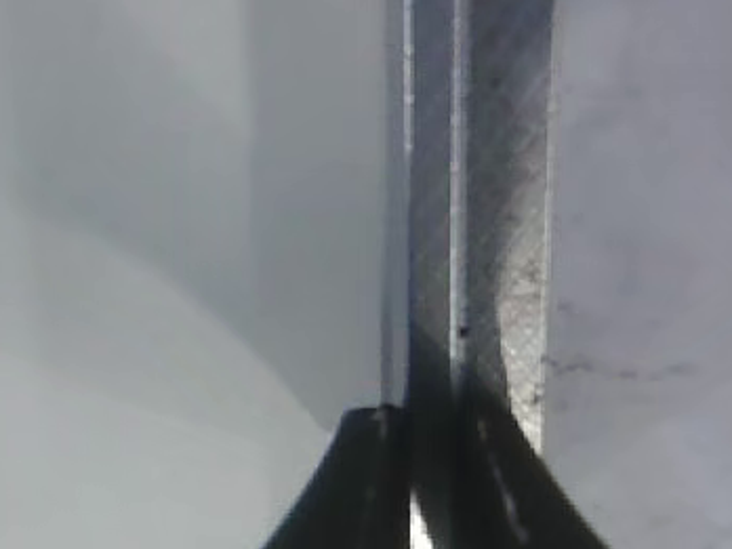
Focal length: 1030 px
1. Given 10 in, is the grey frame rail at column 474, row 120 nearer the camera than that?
yes
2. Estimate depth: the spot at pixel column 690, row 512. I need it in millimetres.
Around 131 mm.
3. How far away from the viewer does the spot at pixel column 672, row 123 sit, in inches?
About 4.4 in from the camera.
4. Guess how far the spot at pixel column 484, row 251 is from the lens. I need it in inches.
I'd estimate 4.6 in.
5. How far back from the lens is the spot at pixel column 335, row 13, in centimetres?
The camera is 10.9 cm from the spot at pixel column 335, row 13.
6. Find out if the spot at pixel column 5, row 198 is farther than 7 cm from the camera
yes
